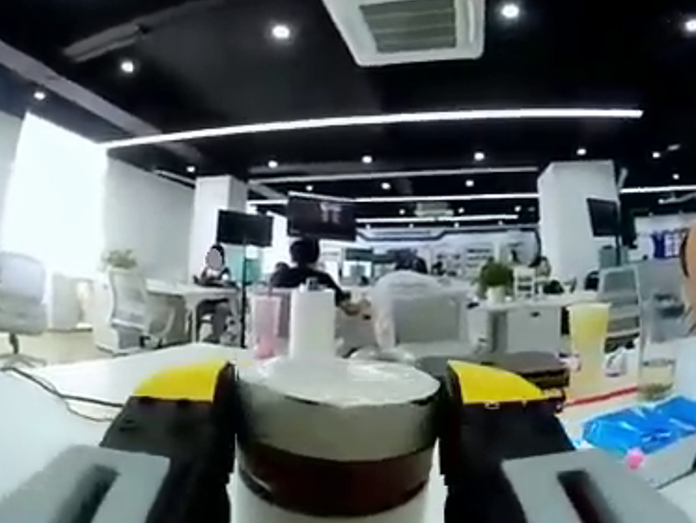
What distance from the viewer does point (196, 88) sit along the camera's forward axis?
145.94 inches

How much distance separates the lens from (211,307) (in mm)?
4084

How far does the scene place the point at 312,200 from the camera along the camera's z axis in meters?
3.092

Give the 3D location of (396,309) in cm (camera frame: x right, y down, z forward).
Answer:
(25.8, 25.8, 209.5)

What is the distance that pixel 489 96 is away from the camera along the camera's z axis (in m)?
3.611

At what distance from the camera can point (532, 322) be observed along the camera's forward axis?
2.505 meters

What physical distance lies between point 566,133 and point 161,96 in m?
4.972

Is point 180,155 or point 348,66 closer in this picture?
point 348,66

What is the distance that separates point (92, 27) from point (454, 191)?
186.21 inches

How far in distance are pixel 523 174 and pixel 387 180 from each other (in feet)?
6.257

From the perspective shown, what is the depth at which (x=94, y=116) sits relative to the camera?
4158 mm

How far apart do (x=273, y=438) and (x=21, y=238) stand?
507.7 cm

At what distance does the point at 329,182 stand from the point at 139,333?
3.305 meters

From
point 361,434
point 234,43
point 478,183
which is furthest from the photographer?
point 478,183

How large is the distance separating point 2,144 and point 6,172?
0.338m

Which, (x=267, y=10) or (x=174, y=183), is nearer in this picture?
(x=267, y=10)

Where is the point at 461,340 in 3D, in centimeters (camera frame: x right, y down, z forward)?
(62.4, 45.4, 210.0)

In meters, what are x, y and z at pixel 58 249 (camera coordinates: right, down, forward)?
(-3.603, 0.021, 3.985)

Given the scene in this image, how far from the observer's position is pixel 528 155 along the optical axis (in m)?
4.919

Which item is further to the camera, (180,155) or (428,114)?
(180,155)

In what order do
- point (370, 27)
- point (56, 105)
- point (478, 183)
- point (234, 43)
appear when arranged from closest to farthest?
point (370, 27) → point (234, 43) → point (56, 105) → point (478, 183)

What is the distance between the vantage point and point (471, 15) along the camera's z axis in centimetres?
205.5

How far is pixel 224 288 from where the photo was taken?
399.6cm
